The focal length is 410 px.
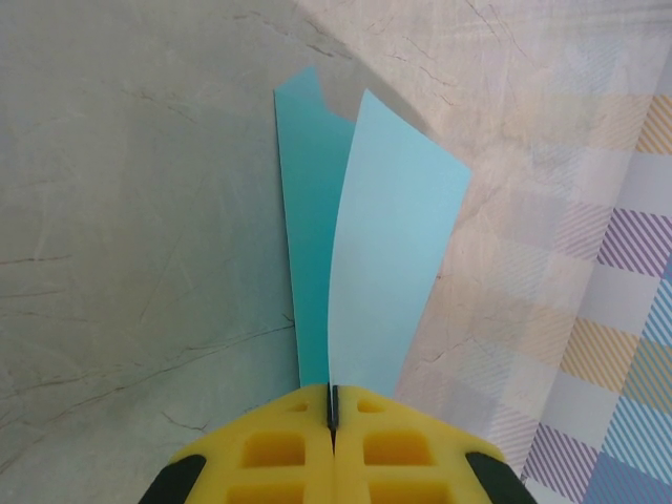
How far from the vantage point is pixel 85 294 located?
8.2cm

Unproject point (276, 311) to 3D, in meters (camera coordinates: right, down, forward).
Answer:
(-0.016, 0.017, 0.123)

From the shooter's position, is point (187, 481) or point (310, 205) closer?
point (187, 481)

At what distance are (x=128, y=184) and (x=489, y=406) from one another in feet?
1.149

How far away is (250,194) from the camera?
0.345 ft

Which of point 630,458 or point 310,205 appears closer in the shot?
point 310,205

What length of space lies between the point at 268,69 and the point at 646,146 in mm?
710

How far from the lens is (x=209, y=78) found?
0.291ft

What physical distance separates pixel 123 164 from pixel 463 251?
0.176 m

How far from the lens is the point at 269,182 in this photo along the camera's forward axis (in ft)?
0.356

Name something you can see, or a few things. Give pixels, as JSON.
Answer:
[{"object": "paper", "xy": [389, 264]}]

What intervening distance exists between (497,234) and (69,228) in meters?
0.226

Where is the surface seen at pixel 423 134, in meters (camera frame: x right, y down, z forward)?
(0.036, -0.045, 0.157)

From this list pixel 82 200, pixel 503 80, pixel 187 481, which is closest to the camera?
pixel 187 481

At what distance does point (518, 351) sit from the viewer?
369 millimetres

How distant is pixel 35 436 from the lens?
3.21 inches

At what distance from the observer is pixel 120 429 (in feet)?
0.313

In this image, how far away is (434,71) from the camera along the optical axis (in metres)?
0.151
